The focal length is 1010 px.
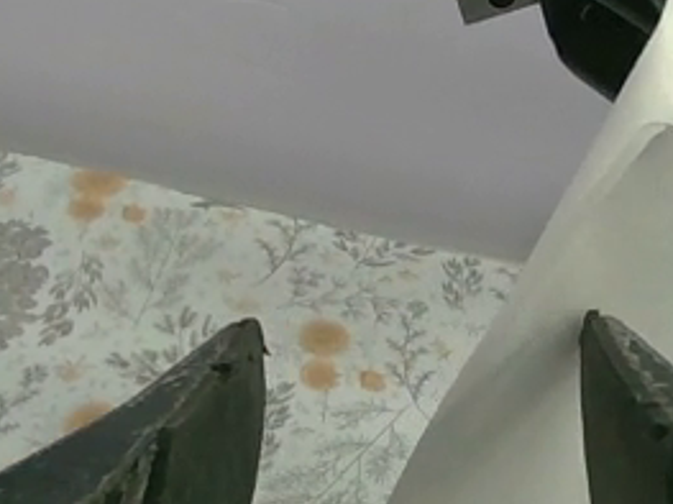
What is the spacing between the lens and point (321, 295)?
2.679ft

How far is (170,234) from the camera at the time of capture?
857mm

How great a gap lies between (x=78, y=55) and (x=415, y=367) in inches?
16.38

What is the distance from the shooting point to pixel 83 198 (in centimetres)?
87.8

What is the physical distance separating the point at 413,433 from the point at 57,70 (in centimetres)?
47.0

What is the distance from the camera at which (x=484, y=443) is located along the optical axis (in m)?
0.15

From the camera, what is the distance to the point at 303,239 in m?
0.87

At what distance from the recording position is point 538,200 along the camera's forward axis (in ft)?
2.97

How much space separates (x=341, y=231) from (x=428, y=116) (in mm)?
127

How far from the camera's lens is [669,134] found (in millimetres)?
131

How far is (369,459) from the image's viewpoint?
0.69 meters

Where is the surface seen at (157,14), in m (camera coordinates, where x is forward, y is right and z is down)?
(0.869, -0.152, -0.204)

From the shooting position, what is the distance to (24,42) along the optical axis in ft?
2.99

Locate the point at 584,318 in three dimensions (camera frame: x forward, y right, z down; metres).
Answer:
(0.143, 0.036, 0.010)

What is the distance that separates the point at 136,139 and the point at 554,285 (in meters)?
0.84

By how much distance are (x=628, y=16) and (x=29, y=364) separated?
2.043ft

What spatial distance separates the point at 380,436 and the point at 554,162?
12.52 inches

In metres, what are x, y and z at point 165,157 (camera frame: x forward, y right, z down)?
(0.949, -0.157, -0.089)
